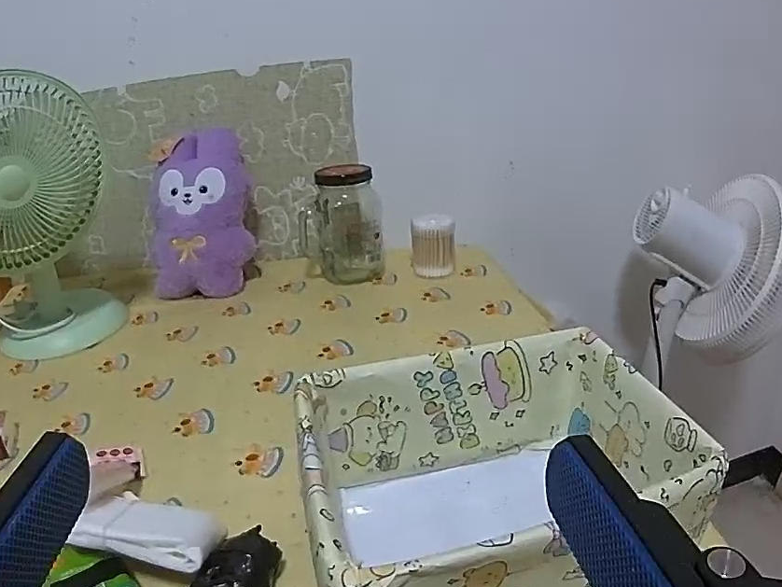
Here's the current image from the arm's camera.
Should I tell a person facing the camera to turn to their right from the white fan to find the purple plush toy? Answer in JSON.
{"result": "yes"}
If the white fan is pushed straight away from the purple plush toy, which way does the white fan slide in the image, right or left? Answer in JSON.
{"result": "right"}
